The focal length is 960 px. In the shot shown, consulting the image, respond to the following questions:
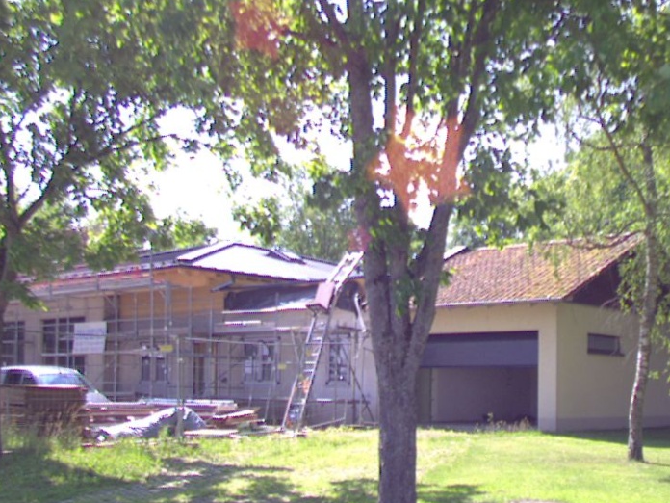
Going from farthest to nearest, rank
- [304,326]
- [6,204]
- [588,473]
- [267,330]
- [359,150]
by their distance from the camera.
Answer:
1. [267,330]
2. [304,326]
3. [6,204]
4. [588,473]
5. [359,150]

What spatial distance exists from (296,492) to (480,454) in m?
5.23

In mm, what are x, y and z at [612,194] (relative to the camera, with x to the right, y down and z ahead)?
(5355, -1067, 18353)

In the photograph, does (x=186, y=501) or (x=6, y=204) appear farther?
(x=6, y=204)

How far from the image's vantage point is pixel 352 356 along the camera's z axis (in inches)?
1111

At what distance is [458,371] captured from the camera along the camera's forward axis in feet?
98.0

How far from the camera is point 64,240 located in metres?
14.4

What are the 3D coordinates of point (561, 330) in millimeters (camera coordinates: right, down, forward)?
(5654, 1890, 23525)

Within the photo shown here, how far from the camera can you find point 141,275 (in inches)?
1198

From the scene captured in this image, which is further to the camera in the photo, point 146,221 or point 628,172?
point 146,221

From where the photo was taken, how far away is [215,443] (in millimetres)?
17405

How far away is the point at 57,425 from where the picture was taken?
55.6 feet

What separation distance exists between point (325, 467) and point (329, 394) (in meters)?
13.6

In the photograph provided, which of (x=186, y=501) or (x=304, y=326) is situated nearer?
(x=186, y=501)

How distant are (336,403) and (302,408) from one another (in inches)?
117

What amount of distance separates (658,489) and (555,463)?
3.14 m

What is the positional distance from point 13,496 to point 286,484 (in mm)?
3472

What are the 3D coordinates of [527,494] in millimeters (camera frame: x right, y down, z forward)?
(2267, 2776, 10972)

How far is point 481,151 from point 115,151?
8.07 m

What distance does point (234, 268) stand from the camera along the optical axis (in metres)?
32.2

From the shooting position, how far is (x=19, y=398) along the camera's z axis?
1682 centimetres

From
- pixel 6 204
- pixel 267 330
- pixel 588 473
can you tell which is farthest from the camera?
pixel 267 330

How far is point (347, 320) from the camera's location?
1122 inches
